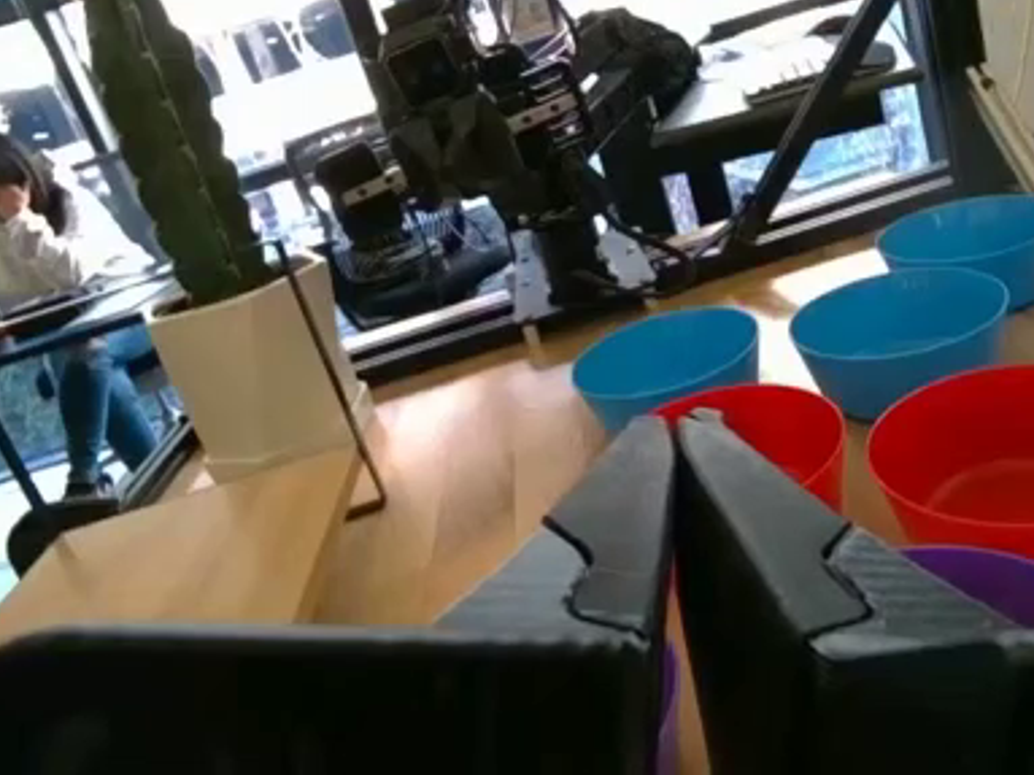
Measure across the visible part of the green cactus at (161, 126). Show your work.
Physical size ~ 6.1 cm
Edges: (120, 142), (209, 109)
Size in the image = sqrt((209 - 120)**2 + (142 - 109)**2) = 95 px
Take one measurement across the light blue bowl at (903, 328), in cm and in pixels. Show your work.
Physical size ~ 11.9 cm
Edges: (812, 374), (1002, 284)
Size in the image = sqrt((1002 - 812)**2 + (374 - 284)**2) = 210 px
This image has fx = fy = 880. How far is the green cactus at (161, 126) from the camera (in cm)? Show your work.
Distance from the camera = focal length * physical size / size in the image = 880 * 6.1 / 95 = 56.5 cm
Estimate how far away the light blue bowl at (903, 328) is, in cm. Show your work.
Distance from the camera = focal length * physical size / size in the image = 880 * 11.9 / 210 = 49.9 cm
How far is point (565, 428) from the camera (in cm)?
59.1
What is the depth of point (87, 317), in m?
1.92
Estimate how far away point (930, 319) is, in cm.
53.3
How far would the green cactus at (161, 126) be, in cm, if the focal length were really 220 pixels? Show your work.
Distance from the camera = focal length * physical size / size in the image = 220 * 6.1 / 95 = 14.1 cm
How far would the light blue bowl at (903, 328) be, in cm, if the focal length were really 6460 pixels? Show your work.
Distance from the camera = focal length * physical size / size in the image = 6460 * 11.9 / 210 = 366.1 cm
